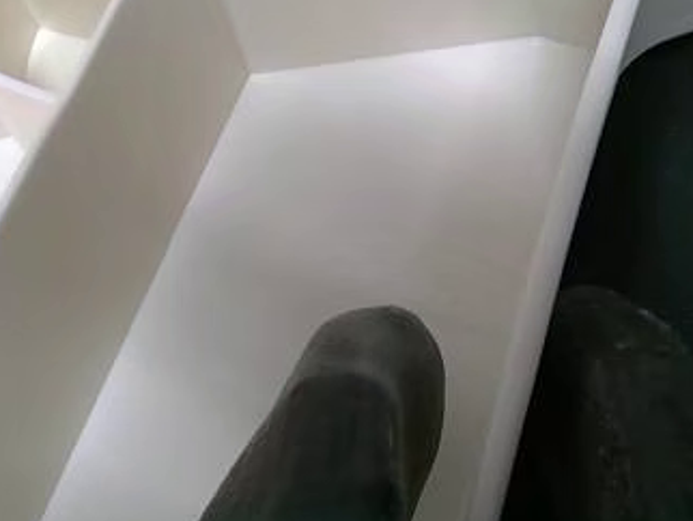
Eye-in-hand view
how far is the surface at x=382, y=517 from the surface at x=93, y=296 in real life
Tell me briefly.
A string stretched from the surface at x=93, y=296 to the surface at x=382, y=517 would measure 7.6 centimetres.
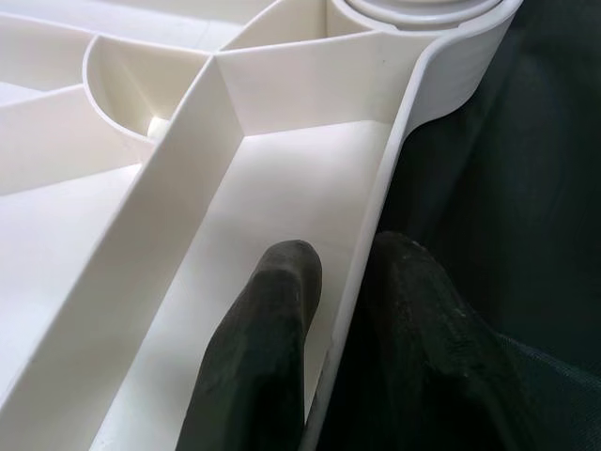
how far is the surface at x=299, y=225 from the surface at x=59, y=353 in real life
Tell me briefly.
A string stretched from the surface at x=59, y=353 to the surface at x=299, y=225 would measure 7.7 centimetres.
